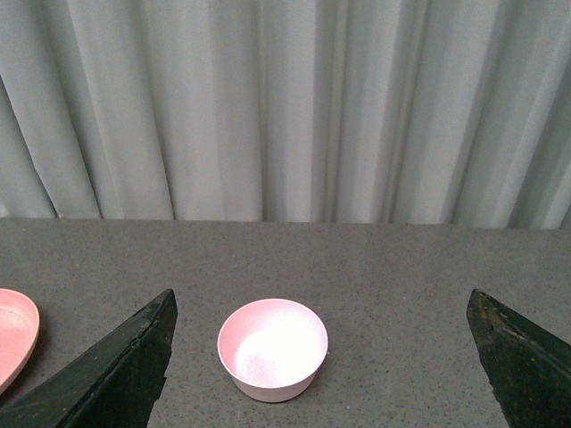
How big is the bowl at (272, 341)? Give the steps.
Real size ≈ 11.7 cm
Edges: (232, 376), (318, 317)
Size in pixels = √((318 - 232)² + (376 - 317)²) = 104 px
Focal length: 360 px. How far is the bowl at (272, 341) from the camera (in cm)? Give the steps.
Depth = focal length · real size / size in pixels = 360 · 11.7 / 104 = 40.5 cm
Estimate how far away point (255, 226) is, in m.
0.68
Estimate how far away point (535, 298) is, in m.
0.52
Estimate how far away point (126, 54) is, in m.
0.53
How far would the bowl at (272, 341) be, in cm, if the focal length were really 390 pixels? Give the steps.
Depth = focal length · real size / size in pixels = 390 · 11.7 / 104 = 43.9 cm
